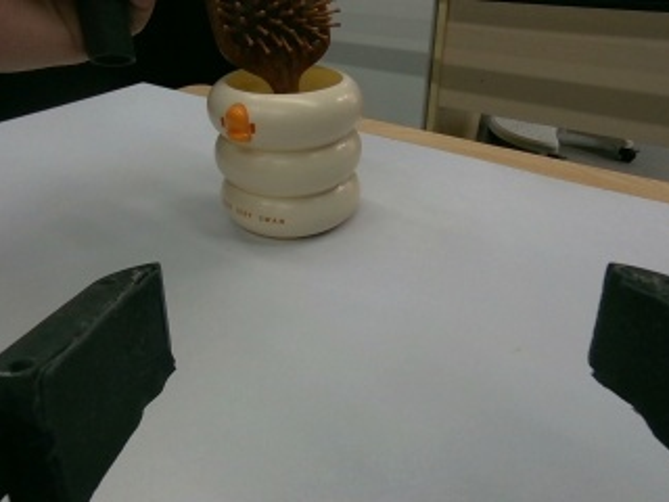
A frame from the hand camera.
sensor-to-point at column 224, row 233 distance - 32.8 cm.
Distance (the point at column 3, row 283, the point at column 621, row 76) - 140.0 cm.
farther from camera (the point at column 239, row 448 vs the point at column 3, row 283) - The point at column 3, row 283.
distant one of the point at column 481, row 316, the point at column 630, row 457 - The point at column 481, row 316.
